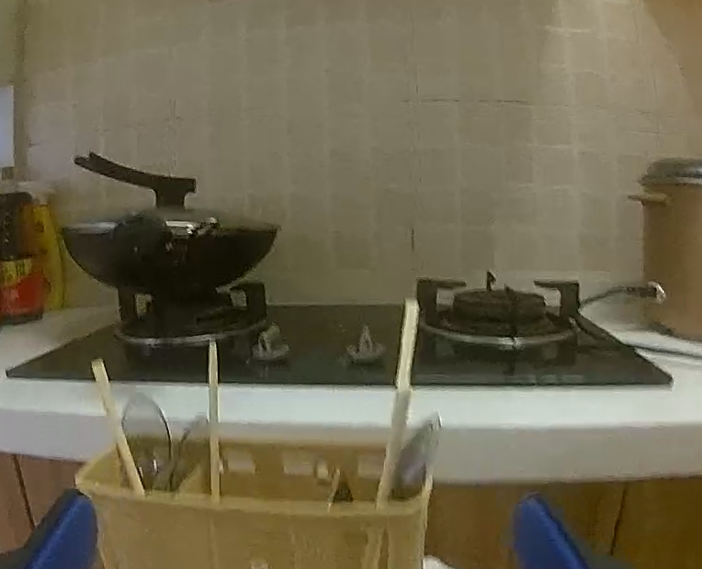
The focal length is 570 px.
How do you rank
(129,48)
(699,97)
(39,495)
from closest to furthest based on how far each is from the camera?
(39,495) → (699,97) → (129,48)

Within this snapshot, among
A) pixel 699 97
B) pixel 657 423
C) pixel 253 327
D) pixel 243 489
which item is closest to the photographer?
pixel 243 489

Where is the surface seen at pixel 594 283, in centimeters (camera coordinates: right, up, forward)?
(45.6, 1.2, 99.1)

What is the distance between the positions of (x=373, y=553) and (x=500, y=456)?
213 mm

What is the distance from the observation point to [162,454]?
0.314 meters

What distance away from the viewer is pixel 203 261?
679 millimetres

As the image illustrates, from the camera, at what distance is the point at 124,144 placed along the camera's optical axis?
1.046 m

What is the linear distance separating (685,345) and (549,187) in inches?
16.39

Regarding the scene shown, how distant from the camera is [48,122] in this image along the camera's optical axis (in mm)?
1052

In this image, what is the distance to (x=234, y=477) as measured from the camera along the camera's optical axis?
12.65 inches

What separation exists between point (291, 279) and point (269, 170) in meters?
0.208

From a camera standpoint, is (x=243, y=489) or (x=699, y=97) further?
(x=699, y=97)

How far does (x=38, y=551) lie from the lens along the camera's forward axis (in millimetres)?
79

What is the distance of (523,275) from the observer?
3.297 feet

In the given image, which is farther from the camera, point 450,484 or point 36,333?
point 36,333

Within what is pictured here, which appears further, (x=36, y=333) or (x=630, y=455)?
(x=36, y=333)

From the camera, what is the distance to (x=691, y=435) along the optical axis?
40.8cm

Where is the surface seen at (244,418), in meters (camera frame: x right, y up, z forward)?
(-0.087, -0.110, 0.451)

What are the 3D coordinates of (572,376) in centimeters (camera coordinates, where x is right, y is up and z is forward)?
(22.2, -8.7, 52.9)

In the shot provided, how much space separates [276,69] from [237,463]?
0.854m

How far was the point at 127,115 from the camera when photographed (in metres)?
1.037

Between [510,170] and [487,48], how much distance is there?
0.760 feet

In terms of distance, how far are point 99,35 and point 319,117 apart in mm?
507
